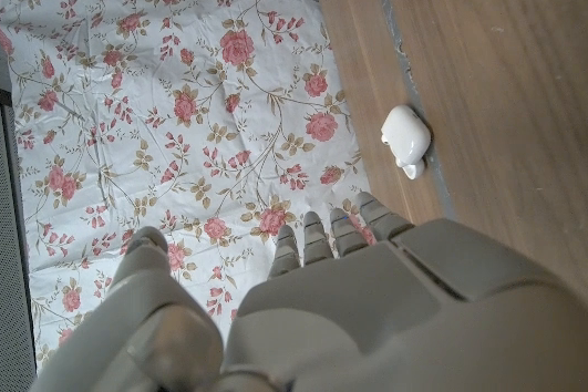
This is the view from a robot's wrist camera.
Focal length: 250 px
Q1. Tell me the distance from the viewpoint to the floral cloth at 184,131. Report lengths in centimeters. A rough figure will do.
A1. 59 centimeters

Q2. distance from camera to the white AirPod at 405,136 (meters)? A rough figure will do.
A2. 0.23 meters

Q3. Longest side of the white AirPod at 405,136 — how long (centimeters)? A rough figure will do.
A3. 5 centimeters

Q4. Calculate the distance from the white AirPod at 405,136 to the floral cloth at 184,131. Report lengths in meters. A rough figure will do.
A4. 0.51 meters

